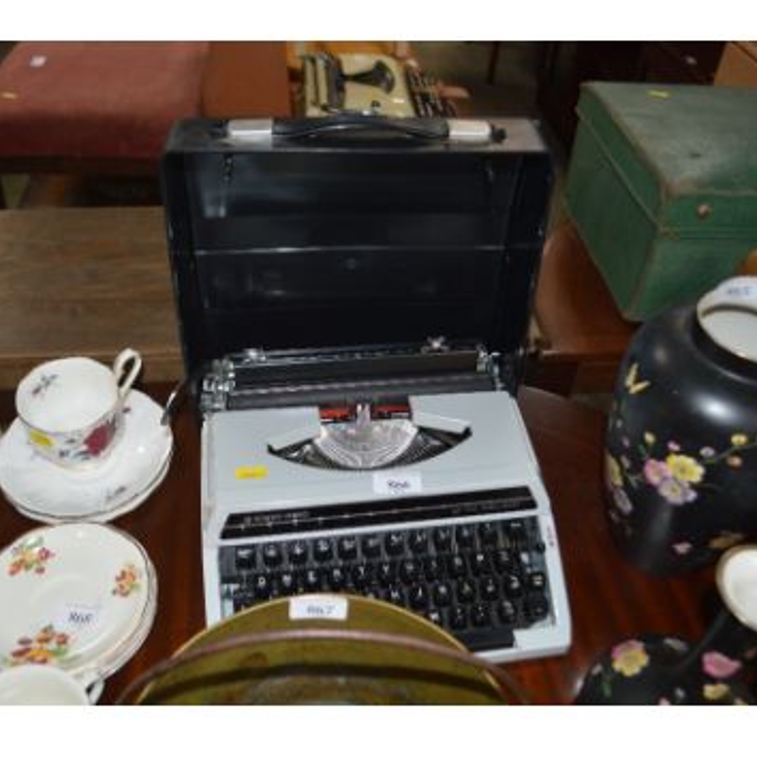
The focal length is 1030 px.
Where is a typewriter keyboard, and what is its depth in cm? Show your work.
Position in the image: (409, 576)
Opposite edges: (221, 563), (546, 580)
Apparent size = √((546 − 221)² + (580 − 563)²) = 325 px
True size ≈ 26.1 cm
Distance = focal length × true size ÷ apparent size = 1030 × 26.1 ÷ 325 = 82.7 cm
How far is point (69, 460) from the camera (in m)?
0.892
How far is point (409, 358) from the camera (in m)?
0.918
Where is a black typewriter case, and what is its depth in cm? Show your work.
Position in the image: (351, 244)
Opposite edges: (172, 249), (539, 244)
Apparent size = √((539 − 172)² + (249 − 244)²) = 367 px
True size ≈ 31.5 cm
Distance = focal length × true size ÷ apparent size = 1030 × 31.5 ÷ 367 = 88.4 cm
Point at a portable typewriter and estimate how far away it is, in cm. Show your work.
Position in the image: (368, 368)
Opposite edges: (313, 120), (475, 651)
Apparent size = √((475 − 313)² + (651 − 120)²) = 555 px
True size ≈ 46.6 cm
Distance = focal length × true size ÷ apparent size = 1030 × 46.6 ÷ 555 = 86.5 cm
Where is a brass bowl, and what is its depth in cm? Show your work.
Position in the image: (321, 661)
Opposite edges: (125, 691), (501, 670)
Apparent size = √((501 − 125)² + (691 − 670)²) = 377 px
True size ≈ 26.1 cm
Distance = focal length × true size ÷ apparent size = 1030 × 26.1 ÷ 377 = 71.3 cm
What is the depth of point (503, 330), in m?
0.954
